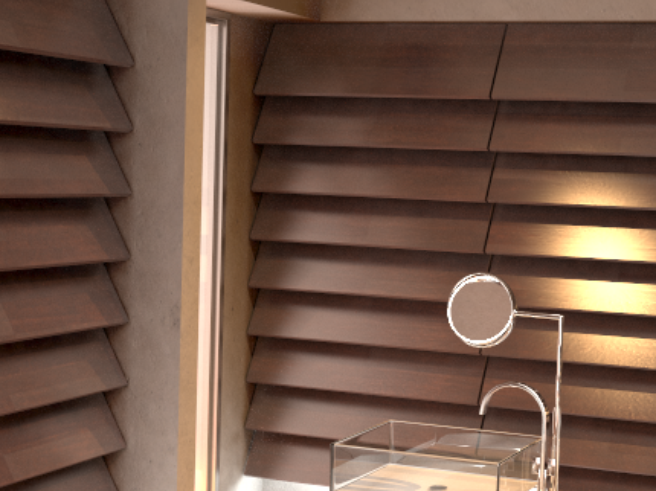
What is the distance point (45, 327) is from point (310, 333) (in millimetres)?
1688

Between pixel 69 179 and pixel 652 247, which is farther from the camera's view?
pixel 652 247

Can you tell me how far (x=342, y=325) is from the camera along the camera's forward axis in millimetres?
5260

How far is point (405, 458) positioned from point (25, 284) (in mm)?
1308

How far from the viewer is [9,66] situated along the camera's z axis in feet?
12.1

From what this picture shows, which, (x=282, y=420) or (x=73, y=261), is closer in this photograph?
(x=73, y=261)

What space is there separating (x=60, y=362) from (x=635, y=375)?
2.07m

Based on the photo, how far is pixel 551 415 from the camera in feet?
16.3

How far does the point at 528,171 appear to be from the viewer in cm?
494

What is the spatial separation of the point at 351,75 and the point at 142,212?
4.64ft

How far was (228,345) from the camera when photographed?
5.30 metres

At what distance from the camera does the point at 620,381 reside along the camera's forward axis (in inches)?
190

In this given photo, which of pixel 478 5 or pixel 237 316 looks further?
pixel 237 316

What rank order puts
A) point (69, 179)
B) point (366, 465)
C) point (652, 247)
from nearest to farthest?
1. point (366, 465)
2. point (69, 179)
3. point (652, 247)

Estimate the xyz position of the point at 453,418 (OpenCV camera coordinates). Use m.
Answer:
(0.48, 0.66, 5.11)

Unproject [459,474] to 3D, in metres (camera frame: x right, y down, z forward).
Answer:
(0.29, 0.50, 2.95)

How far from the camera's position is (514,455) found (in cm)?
300

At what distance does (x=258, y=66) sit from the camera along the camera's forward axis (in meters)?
5.40

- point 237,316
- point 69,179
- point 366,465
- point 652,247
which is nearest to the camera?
point 366,465

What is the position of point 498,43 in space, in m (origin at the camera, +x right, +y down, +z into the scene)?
(0.64, -0.76, 5.03)

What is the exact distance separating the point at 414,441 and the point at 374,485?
13.2 inches

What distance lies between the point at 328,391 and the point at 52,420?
165 cm

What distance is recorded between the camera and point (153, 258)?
13.4 feet
